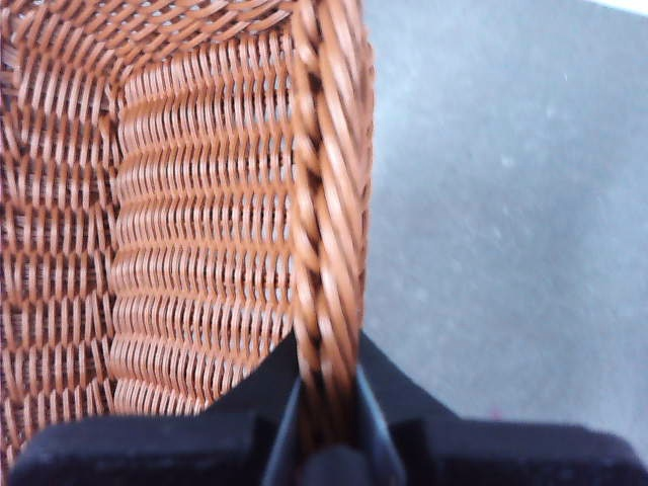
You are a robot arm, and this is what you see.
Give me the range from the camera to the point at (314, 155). 9.5 centimetres
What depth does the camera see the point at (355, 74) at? 9.4 centimetres
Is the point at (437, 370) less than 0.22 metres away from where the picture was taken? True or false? False
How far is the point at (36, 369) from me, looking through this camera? 20.3 centimetres
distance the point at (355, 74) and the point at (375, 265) 39.0 centimetres
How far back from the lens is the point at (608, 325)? 42.4 centimetres
